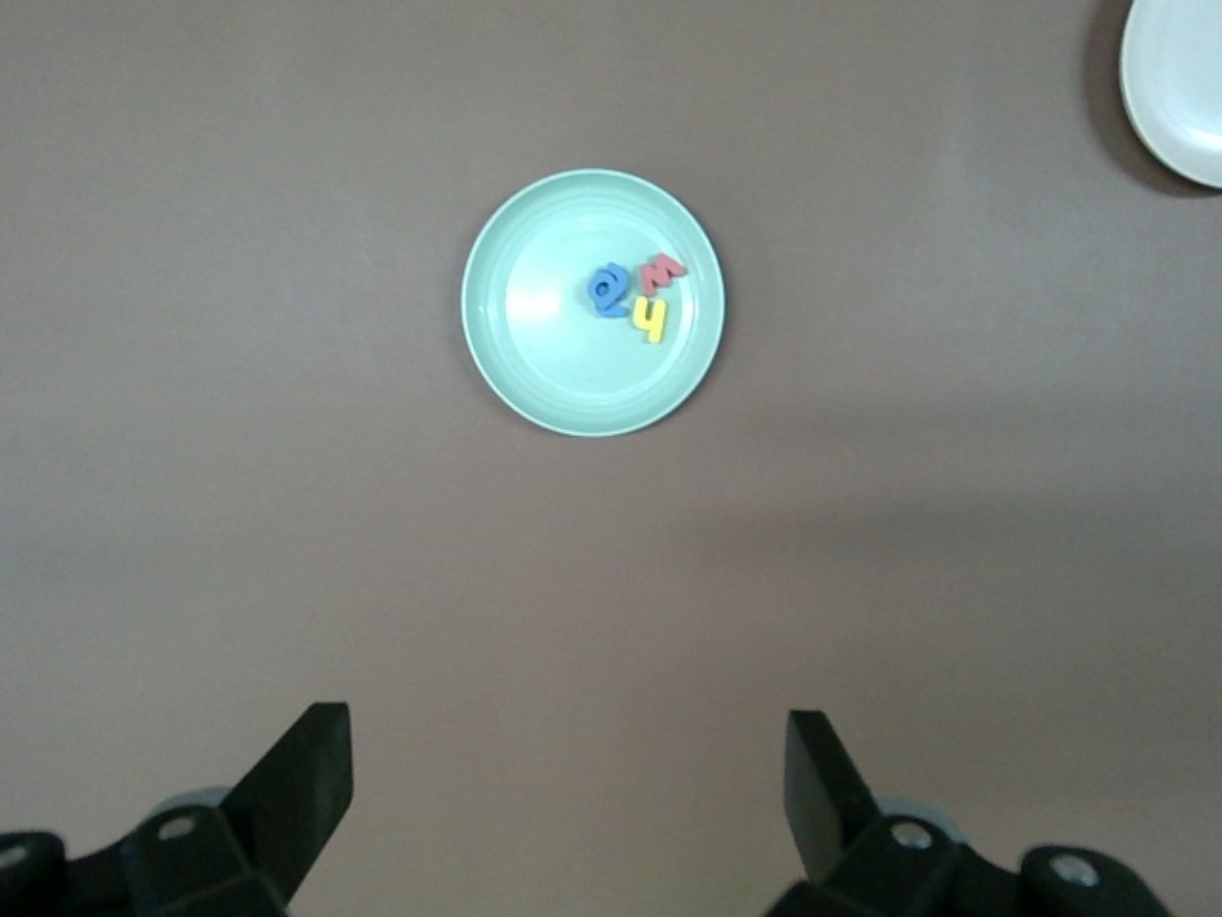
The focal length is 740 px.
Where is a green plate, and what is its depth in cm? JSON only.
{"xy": [554, 362], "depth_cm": 58.6}
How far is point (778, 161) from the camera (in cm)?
56.8
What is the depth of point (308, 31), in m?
0.556
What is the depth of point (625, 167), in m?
0.569
